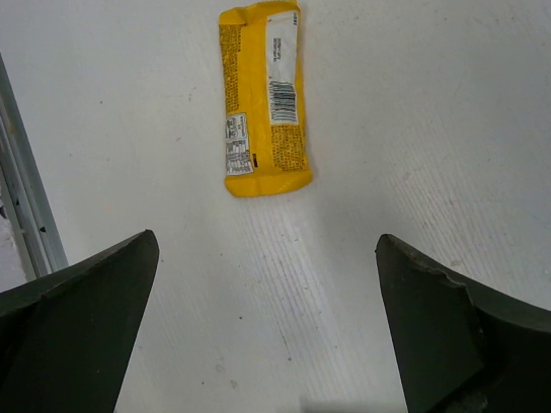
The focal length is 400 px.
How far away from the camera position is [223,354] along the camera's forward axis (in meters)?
0.298

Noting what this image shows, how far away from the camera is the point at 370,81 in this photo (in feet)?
0.885

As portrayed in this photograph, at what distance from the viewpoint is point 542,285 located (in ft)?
0.790

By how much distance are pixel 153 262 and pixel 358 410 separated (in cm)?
19.8

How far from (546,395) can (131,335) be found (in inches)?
4.38

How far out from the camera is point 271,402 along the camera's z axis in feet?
0.943

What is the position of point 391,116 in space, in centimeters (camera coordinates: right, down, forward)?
(7.9, -6.1, 26.6)

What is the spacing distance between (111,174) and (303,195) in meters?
0.161

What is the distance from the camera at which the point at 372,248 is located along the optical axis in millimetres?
269

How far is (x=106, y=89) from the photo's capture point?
0.328 meters

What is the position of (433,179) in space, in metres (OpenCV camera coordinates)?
(0.104, -0.018, 0.259)

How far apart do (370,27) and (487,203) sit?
142 millimetres

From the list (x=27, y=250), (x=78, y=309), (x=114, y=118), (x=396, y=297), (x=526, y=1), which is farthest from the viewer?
(x=27, y=250)

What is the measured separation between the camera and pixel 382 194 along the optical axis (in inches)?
10.53

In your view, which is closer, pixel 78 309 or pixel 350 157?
pixel 78 309

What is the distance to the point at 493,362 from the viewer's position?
6.9 cm

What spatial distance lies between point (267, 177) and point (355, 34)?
11.7 centimetres

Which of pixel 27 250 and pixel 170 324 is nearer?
pixel 170 324

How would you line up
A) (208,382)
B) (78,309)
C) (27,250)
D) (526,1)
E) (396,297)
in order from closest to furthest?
1. (78,309)
2. (396,297)
3. (526,1)
4. (208,382)
5. (27,250)

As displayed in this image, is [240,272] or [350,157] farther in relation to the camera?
[240,272]

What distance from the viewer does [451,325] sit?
0.086m

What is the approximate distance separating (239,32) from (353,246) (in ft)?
0.562

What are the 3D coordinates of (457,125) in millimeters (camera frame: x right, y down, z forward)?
(119, -53, 255)
